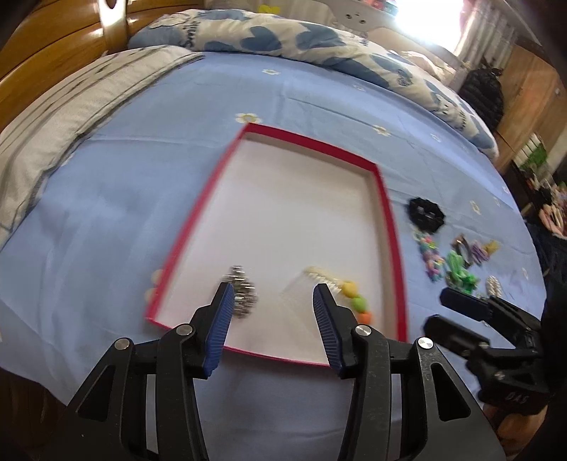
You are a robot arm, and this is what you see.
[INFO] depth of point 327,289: 111 mm
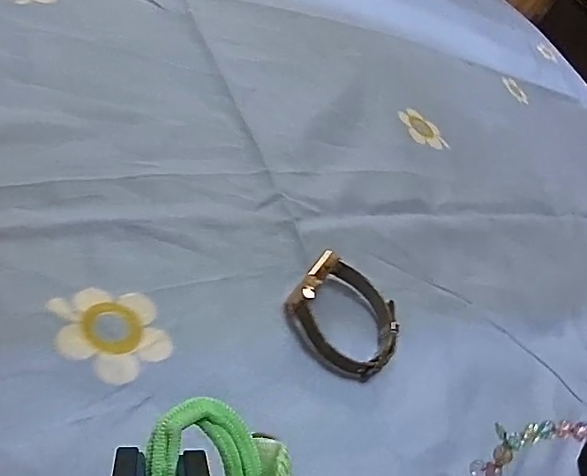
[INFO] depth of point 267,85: 389 mm
